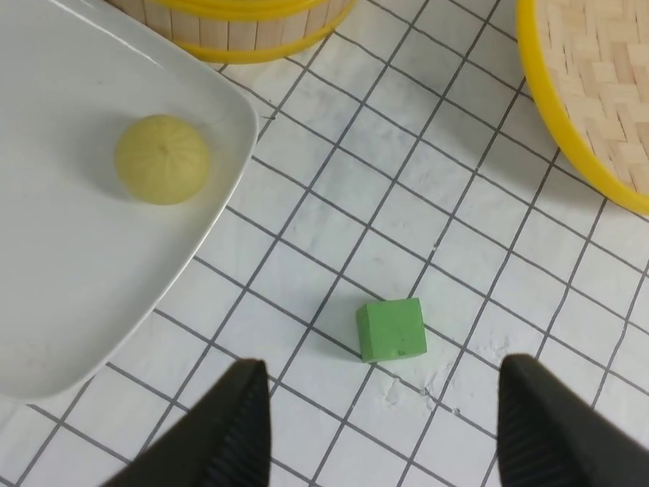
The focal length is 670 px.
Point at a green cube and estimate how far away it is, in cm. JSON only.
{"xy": [391, 330], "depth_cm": 40.5}
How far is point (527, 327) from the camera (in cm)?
46.3
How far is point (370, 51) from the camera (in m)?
0.508
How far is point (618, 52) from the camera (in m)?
0.524
